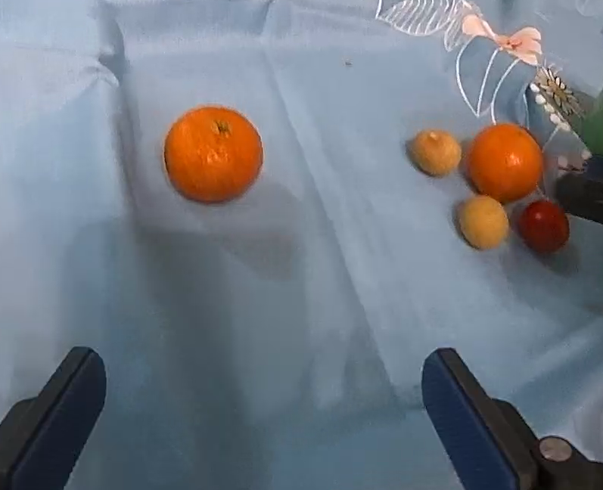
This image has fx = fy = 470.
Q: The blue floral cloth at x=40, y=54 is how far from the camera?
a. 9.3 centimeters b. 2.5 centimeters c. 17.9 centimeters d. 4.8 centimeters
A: c
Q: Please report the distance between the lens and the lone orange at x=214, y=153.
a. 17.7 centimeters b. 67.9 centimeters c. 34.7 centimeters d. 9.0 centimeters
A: a
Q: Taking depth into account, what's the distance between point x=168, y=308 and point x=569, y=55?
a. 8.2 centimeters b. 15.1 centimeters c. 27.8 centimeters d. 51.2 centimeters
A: d
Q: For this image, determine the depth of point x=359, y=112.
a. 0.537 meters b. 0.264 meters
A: b
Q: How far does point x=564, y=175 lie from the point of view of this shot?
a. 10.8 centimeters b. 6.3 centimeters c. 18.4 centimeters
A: c
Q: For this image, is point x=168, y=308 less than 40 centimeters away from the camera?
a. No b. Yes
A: b
